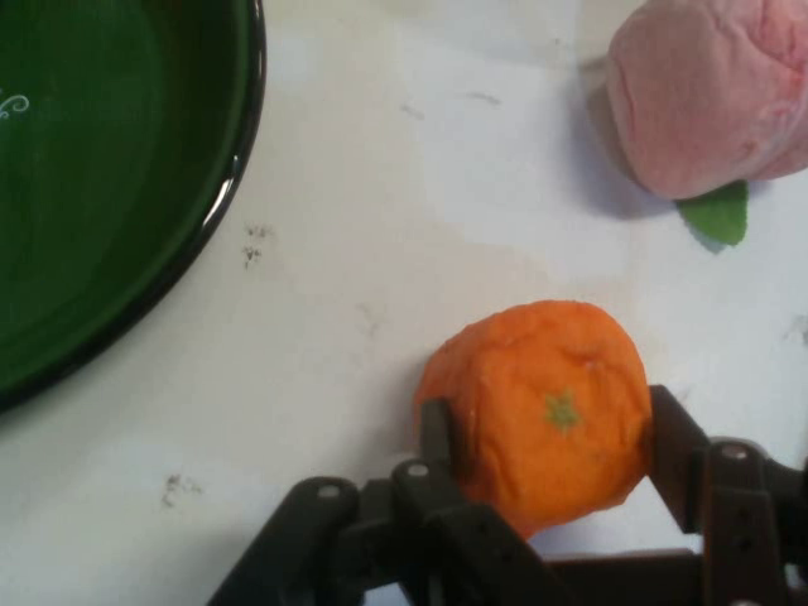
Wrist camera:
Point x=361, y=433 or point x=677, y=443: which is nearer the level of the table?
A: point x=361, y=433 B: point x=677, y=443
A
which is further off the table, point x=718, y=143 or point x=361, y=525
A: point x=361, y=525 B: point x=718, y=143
A
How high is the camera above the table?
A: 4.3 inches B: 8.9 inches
B
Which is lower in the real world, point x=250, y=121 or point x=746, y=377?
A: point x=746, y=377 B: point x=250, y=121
A
